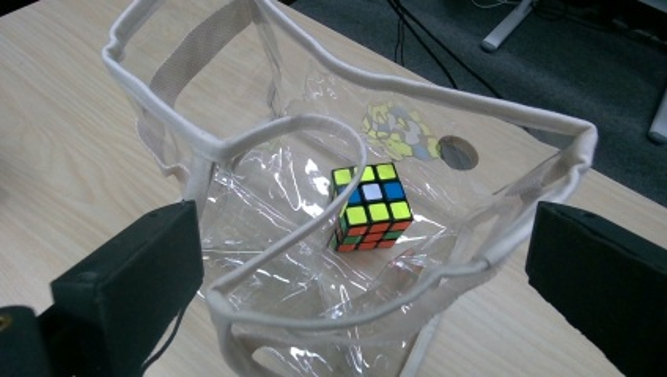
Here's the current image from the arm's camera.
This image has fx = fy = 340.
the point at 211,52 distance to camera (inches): 9
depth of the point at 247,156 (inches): 14
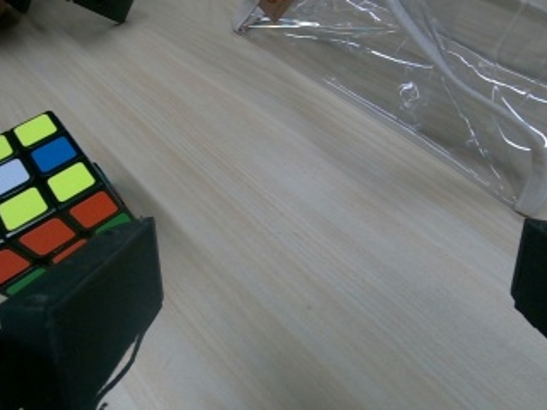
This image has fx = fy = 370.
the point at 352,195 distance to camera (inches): 8
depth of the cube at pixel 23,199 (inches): 6
